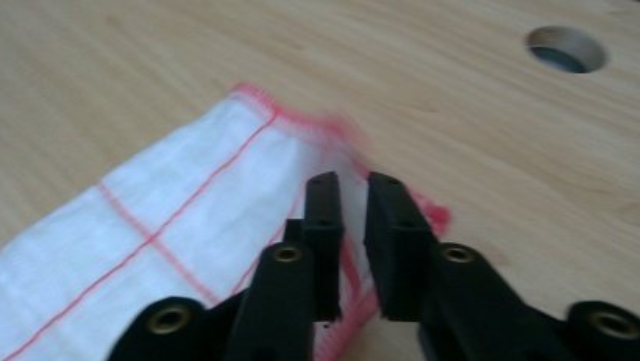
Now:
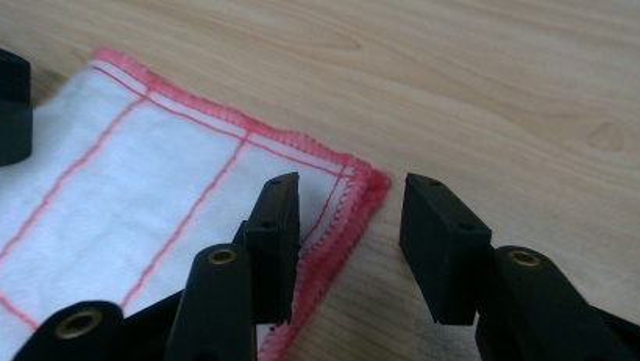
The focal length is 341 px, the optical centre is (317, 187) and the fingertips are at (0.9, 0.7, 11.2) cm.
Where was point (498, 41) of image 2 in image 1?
[550, 123]
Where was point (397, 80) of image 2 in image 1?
[463, 141]
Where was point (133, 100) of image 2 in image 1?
[263, 124]
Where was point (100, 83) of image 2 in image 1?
[241, 109]
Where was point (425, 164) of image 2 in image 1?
[478, 209]
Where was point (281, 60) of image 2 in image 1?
[374, 111]
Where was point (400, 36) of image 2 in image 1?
[469, 107]
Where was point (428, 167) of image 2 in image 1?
[480, 212]
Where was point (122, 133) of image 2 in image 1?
[253, 148]
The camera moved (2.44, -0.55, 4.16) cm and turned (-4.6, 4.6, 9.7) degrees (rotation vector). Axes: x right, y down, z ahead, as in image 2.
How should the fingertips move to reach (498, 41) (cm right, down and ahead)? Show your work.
In image 1: (550, 123)
Lens distortion: small
Corrected for the turn = (550, 123) rotated by (4.6, -4.6, -9.7) degrees = (501, 63)
Parallax in y = 63 − 41 = 22 px
Pixels from centre = 63 − 187 = -124 px
Depth = (focal length × move down − pixels from centre × move ahead) / parallax = (341 × (-0.55) − (-124) × 4.16) / 22 = (-187.55 − (-515.84)) / 22 = 328.29 / 22 = 14.9 cm
Right of the camera = (x − centre x) × depth / focal length = (498 − 317) × 14.9 / 341 = 7.9 cm
Down from the camera = (y − centre y) × depth / focal length = (41 − 187) × 14.9 / 341 = -6.4 cm
From the fingertips = (right, down, depth) − fingertips = (7.9, -6.4, 14.9) − (0.9, 0.7, 11.2) = (7.0, -7.1, 3.7) cm
Between the fingers? no
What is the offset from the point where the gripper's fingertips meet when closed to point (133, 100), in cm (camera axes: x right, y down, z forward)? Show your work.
In image 1: (263, 124)
Lens distortion: small
Corrected for the turn = (263, 124) rotated by (4.6, -4.6, -9.7) degrees = (221, 107)
Parallax in x = 221 − 133 = 88 px
Pixels from centre = 221 − 317 = -96 px
Depth = (focal length × move right − pixels from centre × move ahead) / parallax = (341 × 2.44 − (-96) × 4.16) / 88 = (832.04 − (-399.36)) / 88 = 1231.4 / 88 = 14.0 cm
Right of the camera = (x − centre x) × depth / focal length = (133 − 317) × 14.0 / 341 = -7.6 cm
Down from the camera = (y − centre y) × depth / focal length = (100 − 187) × 14.0 / 341 = -3.6 cm
From the fingertips = (right, down, depth) − fingertips = (-7.6, -3.6, 14.0) − (0.9, 0.7, 11.2) = (-8.5, -4.3, 2.8) cm
Between the fingers? no
